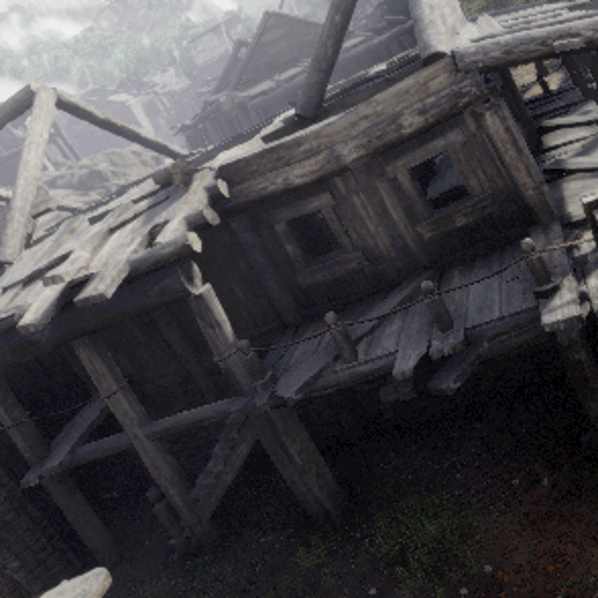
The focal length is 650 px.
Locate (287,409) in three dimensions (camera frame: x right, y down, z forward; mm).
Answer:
(-111, 1762, 10369)

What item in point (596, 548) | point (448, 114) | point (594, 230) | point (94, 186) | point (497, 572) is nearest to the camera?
point (594, 230)

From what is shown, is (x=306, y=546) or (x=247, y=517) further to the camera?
(x=247, y=517)

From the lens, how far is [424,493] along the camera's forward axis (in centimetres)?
992

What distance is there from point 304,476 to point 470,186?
5429mm

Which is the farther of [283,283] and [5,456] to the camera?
[5,456]

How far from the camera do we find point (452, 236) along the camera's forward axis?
10.7 m

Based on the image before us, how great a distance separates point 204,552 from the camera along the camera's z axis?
11.8m

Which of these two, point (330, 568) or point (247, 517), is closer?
point (330, 568)

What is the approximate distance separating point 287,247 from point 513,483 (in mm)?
5513

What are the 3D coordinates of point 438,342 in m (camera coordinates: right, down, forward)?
(1.96, 0.61, 8.80)

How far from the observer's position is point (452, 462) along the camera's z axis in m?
10.9

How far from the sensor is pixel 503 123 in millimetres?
9632

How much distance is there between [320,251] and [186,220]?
4474mm

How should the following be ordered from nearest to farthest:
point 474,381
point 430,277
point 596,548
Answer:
point 596,548, point 430,277, point 474,381

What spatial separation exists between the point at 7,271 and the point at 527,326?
9.78m

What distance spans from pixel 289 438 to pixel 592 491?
466 cm

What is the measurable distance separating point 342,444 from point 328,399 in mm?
1122

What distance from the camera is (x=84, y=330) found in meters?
10.7

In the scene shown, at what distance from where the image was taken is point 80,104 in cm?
1724

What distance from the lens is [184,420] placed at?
10.9m

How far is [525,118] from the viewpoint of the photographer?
45.5 ft

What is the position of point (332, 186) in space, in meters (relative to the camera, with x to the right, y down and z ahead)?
(0.63, -1.89, 11.02)
